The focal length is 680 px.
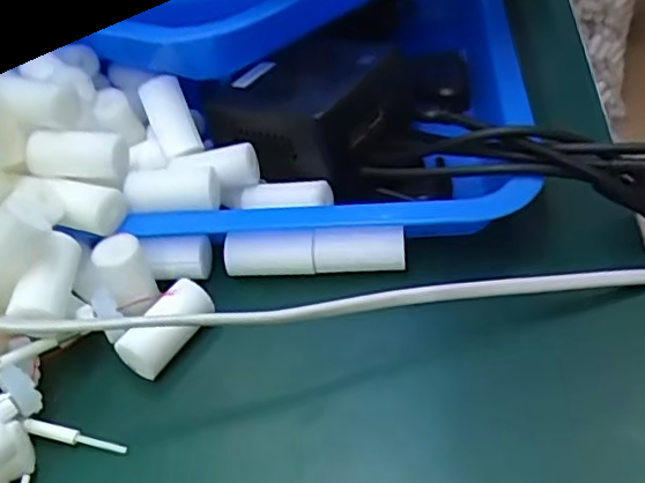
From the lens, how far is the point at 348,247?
29.3 cm

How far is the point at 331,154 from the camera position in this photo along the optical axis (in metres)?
0.31

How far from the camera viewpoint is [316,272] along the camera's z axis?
0.30m

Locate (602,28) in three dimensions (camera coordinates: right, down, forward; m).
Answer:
(0.689, -0.524, 1.682)

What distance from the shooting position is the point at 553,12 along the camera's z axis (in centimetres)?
67.5

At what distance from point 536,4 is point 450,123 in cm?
38.1

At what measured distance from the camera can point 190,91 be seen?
337 millimetres

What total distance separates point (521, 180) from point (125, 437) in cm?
19.1

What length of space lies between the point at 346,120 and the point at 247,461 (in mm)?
153

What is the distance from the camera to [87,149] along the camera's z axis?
293 millimetres

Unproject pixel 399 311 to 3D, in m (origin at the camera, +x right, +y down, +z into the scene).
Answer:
(0.030, 0.027, 0.268)

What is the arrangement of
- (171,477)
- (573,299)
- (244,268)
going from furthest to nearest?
(244,268) → (573,299) → (171,477)

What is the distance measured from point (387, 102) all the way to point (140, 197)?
124 millimetres

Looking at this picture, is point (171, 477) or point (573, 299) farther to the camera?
point (573, 299)

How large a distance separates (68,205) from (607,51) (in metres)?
1.70

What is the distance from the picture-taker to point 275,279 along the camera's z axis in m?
0.31

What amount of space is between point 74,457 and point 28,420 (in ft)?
0.08

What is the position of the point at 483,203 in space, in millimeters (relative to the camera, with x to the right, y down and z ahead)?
(66, -15, 281)

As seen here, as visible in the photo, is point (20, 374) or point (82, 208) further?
point (82, 208)

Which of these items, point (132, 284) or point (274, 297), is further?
point (274, 297)

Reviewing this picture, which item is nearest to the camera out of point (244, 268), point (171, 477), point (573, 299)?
point (171, 477)

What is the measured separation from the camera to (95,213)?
0.940 feet

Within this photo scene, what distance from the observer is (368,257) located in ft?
0.97
